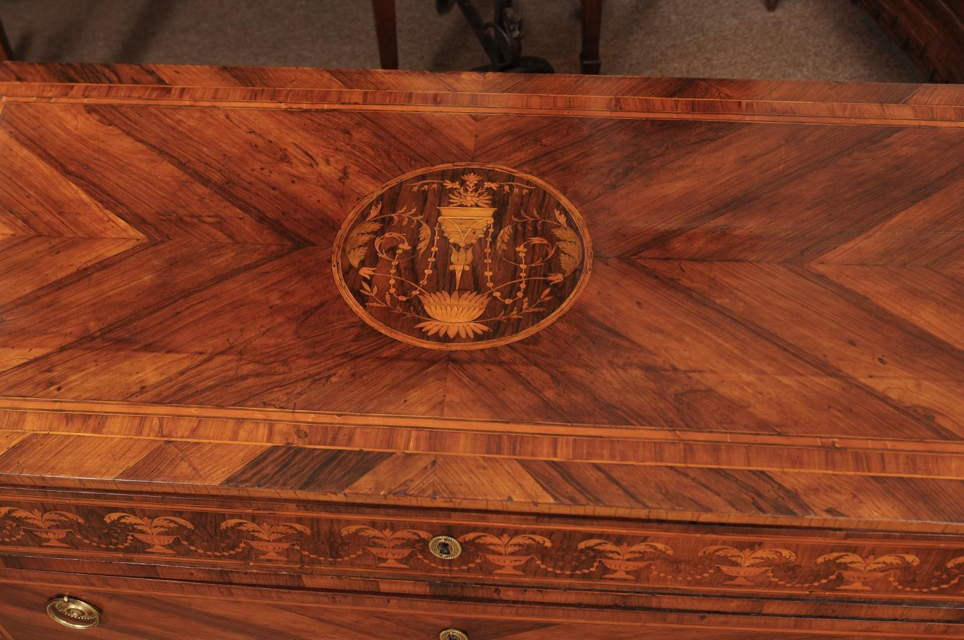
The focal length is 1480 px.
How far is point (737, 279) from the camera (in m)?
1.857
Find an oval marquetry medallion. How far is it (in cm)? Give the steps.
Position in the image: (462, 257)
Edge pixels: (332, 265), (591, 250)
Apparent size = sqrt((591 - 332)**2 + (265 - 250)**2) = 259 px
True size ~ 33.0 cm
Depth = focal length * true size / apparent size = 1480 * 33.0 / 259 = 188.6 cm
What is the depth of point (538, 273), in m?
1.866
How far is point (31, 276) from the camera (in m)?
1.883
